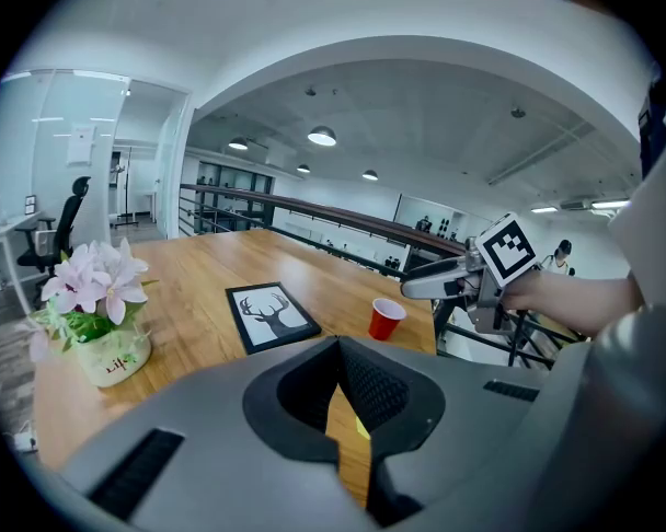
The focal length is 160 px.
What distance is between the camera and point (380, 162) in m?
4.838

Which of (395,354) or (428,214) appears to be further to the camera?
(428,214)

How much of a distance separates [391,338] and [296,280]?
32.8 cm

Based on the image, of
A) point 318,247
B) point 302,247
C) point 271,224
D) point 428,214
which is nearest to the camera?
point 302,247

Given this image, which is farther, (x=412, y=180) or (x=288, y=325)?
(x=412, y=180)

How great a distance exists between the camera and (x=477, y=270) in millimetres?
171

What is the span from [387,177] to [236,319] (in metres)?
6.019

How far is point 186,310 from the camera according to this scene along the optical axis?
0.279m

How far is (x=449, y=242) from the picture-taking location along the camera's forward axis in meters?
0.662

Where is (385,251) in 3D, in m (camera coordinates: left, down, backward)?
(-1.749, -0.493, -5.392)

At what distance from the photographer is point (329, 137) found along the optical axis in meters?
2.418

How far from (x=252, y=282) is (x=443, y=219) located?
6372mm

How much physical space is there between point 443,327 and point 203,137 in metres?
6.385

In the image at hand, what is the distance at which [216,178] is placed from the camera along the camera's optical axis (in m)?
4.725

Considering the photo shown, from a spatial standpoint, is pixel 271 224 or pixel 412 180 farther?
pixel 412 180

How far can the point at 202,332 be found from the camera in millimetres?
251

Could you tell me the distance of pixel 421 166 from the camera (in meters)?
4.334

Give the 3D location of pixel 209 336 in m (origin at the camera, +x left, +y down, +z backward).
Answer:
(0.224, 0.131, -0.250)

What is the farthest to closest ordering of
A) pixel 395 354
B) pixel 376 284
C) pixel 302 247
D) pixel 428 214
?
1. pixel 428 214
2. pixel 302 247
3. pixel 376 284
4. pixel 395 354

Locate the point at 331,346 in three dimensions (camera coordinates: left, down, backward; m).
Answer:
(0.001, 0.050, -0.098)

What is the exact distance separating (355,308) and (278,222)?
7.203 metres

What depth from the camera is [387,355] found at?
8.2 centimetres

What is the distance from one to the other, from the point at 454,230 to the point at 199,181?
351.16 inches
